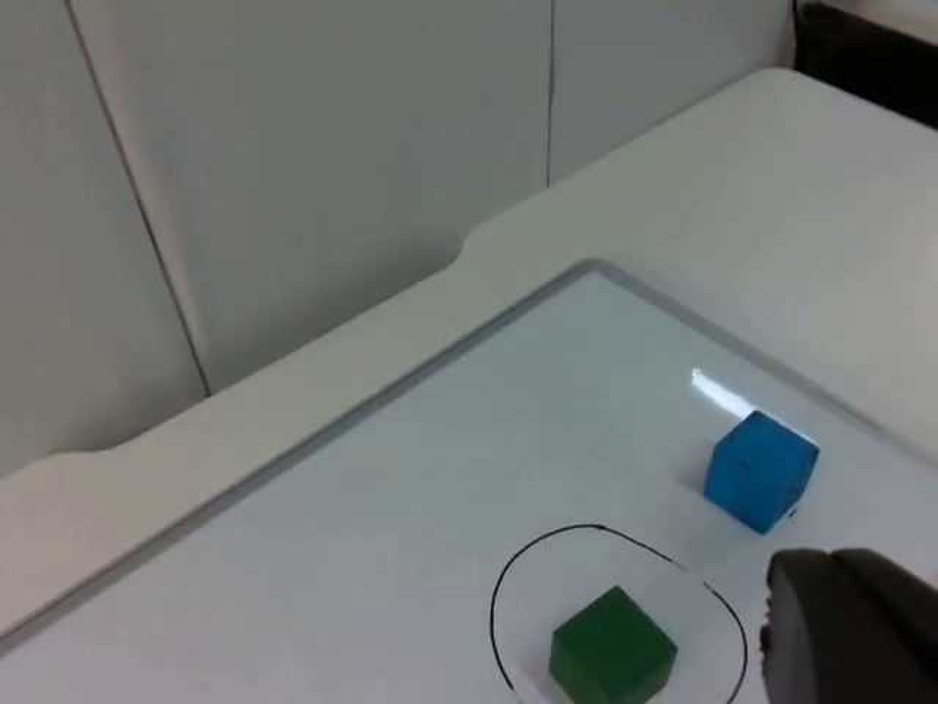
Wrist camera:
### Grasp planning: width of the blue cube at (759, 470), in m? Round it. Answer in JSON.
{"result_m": 0.06}

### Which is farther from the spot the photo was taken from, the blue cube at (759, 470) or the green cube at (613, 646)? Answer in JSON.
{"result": "blue cube"}

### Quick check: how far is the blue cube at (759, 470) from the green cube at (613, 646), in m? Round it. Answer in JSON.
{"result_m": 0.16}

